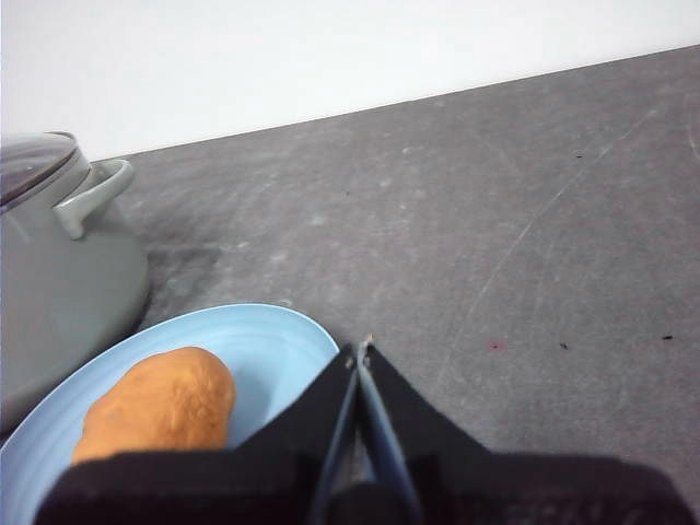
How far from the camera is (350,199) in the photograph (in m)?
0.501

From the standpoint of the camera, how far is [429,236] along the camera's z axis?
1.325ft

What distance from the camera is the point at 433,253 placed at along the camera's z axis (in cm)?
38.2

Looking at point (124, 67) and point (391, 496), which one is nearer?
point (391, 496)

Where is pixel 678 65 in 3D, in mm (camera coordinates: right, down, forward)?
(380, -233, 585)

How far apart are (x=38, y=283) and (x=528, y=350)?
0.960 ft

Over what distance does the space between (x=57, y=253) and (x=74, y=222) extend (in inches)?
0.86

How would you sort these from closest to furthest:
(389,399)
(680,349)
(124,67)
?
1. (389,399)
2. (680,349)
3. (124,67)

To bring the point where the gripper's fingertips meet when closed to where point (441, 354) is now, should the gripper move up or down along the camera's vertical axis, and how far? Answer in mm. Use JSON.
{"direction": "down", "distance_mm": 30}

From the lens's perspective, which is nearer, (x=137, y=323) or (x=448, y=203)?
(x=137, y=323)

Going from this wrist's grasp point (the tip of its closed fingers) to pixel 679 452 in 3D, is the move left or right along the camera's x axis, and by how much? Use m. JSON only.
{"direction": "right", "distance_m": 0.138}

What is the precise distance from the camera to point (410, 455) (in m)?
0.077

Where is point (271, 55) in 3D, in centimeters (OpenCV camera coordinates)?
(-12.5, -29.7, 71.4)

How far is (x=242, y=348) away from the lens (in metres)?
0.334

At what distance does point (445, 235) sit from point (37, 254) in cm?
28.3

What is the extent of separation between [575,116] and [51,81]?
2.517 ft

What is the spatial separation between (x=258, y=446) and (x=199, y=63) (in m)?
0.763

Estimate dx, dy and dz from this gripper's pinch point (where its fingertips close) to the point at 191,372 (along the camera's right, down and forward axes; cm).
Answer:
(-8.4, 3.1, 11.7)

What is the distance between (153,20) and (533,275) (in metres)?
0.656

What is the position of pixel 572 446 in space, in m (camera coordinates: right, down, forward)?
(0.097, 0.085, 0.226)

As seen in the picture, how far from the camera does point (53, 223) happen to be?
0.307 m

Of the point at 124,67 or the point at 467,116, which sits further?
the point at 124,67

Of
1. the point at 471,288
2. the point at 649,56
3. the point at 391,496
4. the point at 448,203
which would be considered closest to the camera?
the point at 391,496

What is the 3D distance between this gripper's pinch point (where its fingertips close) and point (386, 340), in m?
0.184

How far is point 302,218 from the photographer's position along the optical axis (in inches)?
19.33

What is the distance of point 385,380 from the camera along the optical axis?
107mm

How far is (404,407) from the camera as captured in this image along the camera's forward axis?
3.71 inches
